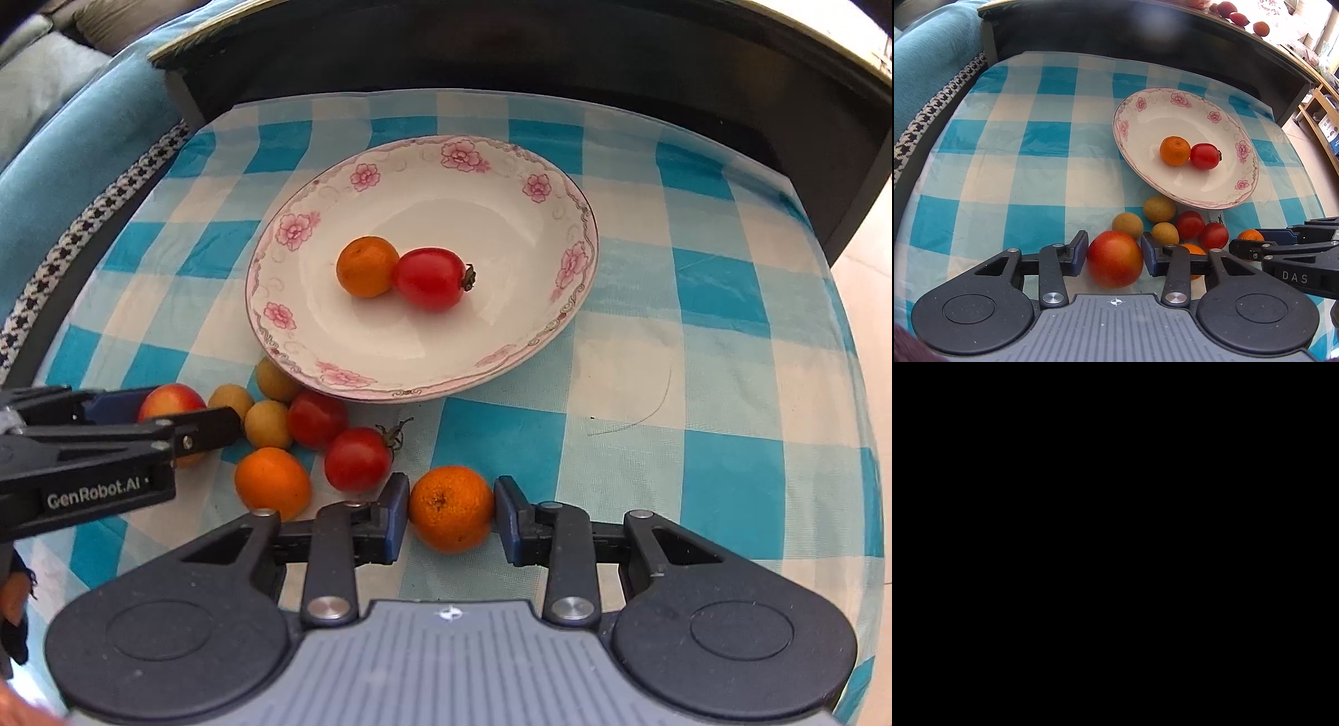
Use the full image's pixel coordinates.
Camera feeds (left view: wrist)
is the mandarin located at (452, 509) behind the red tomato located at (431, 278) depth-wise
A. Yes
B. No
B
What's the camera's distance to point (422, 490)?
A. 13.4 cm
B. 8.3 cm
A
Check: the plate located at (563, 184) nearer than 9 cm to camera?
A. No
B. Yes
A
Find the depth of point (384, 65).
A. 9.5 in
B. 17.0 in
A
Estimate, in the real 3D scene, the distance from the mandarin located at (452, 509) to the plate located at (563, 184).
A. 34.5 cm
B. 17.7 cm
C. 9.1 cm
B
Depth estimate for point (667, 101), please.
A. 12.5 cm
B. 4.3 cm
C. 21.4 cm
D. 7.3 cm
C
